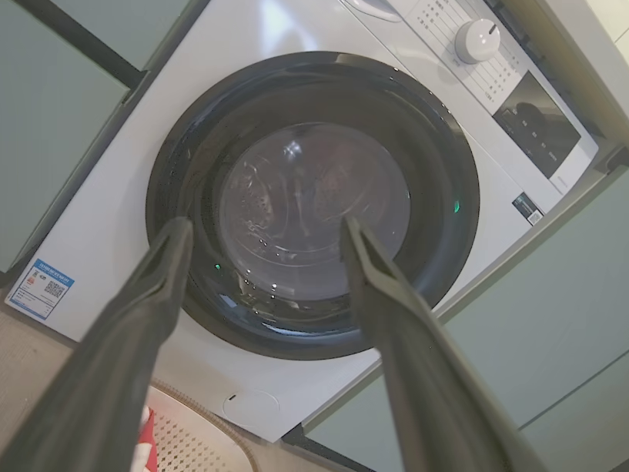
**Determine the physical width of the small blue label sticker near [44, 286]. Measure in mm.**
68 mm.

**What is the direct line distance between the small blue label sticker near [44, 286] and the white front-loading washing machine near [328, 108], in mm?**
548 mm.

